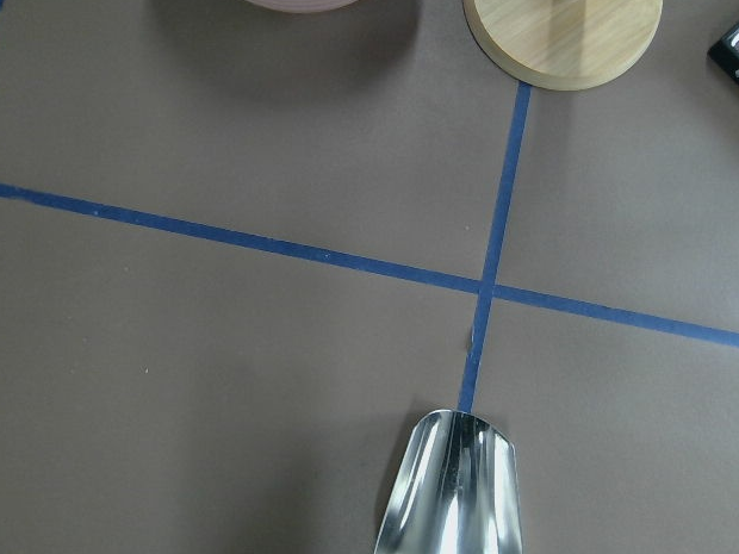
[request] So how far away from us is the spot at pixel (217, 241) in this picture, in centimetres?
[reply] Close to 40.0 centimetres.
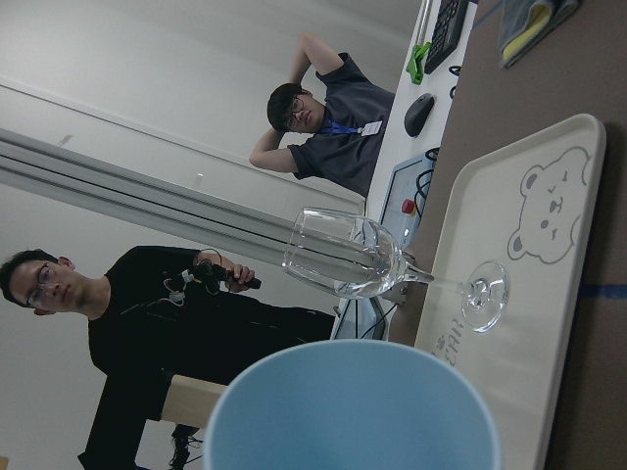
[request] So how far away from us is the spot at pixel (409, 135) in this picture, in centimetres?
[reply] Close to 110.2 centimetres.
